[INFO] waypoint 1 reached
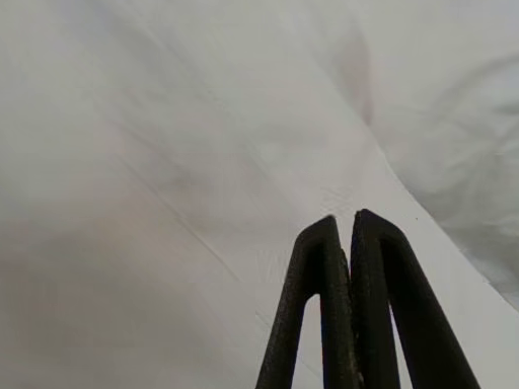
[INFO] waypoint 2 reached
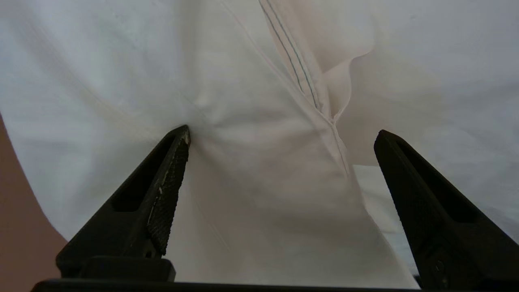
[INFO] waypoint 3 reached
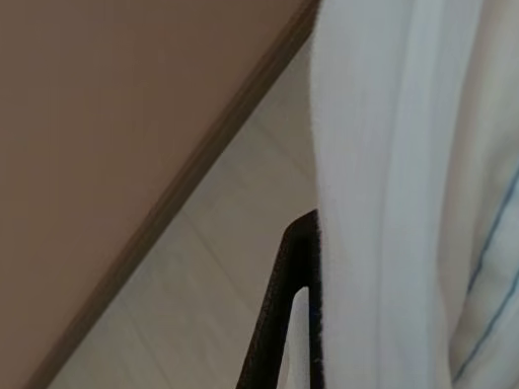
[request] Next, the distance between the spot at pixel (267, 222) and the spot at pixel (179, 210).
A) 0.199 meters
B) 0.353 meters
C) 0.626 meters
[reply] A
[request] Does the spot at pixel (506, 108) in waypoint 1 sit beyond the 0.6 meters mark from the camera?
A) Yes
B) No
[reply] B
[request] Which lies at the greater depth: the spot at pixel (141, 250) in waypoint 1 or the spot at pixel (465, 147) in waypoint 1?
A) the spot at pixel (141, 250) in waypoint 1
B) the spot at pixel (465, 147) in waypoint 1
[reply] B
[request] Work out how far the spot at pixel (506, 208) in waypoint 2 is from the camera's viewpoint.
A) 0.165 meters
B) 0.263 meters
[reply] A
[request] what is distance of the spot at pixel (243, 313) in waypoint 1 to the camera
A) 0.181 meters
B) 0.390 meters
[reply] A
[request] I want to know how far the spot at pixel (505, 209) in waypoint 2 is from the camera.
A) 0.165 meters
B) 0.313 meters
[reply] A
